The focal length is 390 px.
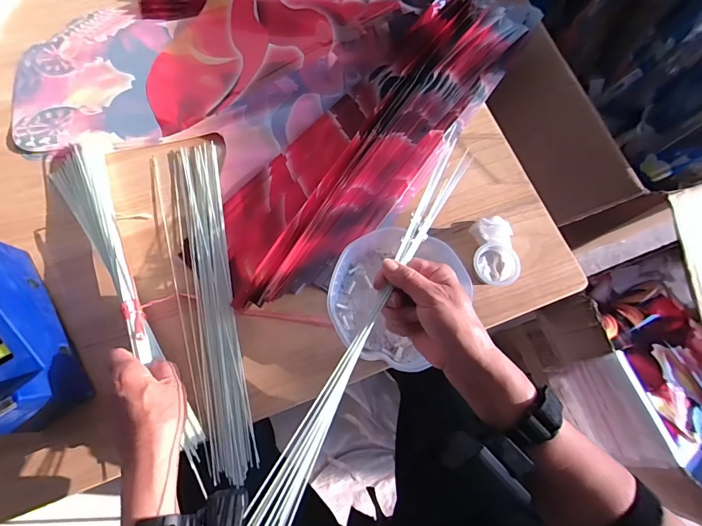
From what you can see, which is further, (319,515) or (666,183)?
(666,183)

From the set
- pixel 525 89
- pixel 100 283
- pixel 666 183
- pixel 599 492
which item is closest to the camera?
pixel 599 492

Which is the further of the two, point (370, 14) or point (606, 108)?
point (606, 108)

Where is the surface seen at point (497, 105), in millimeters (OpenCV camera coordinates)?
(276, -298, 759)

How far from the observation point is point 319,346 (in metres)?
0.456

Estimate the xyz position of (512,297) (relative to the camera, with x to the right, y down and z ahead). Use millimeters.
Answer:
(195, 42, 488)

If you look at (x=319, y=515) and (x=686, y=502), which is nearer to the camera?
(x=319, y=515)

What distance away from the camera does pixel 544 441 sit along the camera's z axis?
31.8 cm

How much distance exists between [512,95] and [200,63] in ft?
1.764

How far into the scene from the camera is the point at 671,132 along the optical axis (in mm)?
662

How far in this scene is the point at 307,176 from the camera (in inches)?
20.02

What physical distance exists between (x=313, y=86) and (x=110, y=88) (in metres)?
0.289

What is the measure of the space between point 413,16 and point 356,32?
0.112 m

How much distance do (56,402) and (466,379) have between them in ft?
1.351

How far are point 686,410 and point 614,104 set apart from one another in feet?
1.777

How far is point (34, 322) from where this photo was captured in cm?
40.1

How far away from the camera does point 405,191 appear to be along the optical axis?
526 mm

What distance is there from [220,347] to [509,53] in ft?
1.879

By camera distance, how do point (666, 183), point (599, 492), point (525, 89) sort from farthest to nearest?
point (525, 89), point (666, 183), point (599, 492)

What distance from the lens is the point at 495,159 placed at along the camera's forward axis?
566 millimetres

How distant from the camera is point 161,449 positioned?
12.69 inches

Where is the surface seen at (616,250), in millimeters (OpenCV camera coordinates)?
(715, -34, 1100)

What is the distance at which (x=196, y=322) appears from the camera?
0.457 metres
